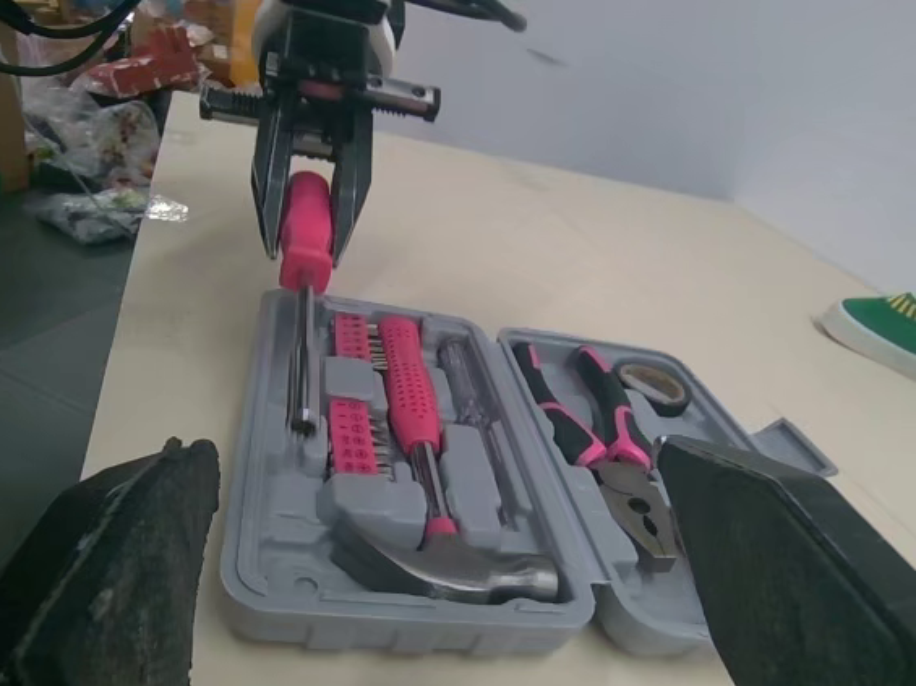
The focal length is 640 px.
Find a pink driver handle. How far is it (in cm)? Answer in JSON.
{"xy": [305, 239], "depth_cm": 25.1}
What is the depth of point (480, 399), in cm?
29.9
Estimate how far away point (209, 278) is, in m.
0.36
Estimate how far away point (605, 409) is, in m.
0.31
